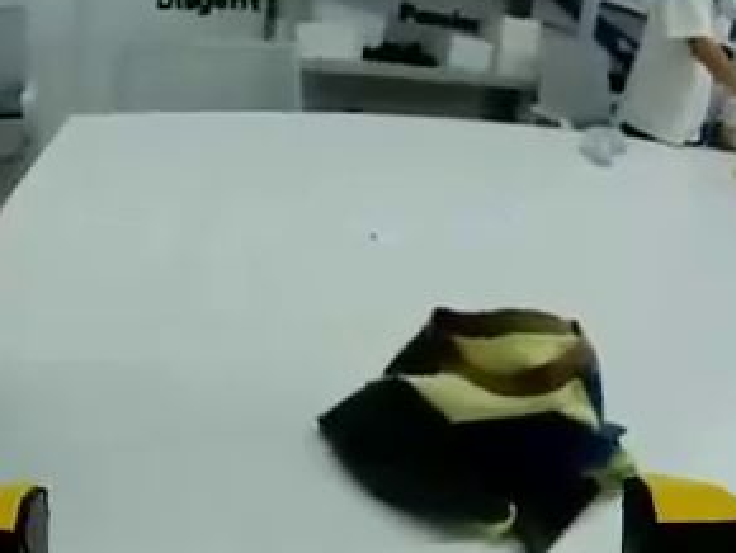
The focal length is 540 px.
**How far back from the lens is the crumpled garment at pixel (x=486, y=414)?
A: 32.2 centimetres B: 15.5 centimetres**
A

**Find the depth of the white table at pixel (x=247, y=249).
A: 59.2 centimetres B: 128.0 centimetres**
A

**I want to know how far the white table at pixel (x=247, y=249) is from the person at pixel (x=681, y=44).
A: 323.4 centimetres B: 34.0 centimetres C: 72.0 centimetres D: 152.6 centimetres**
D

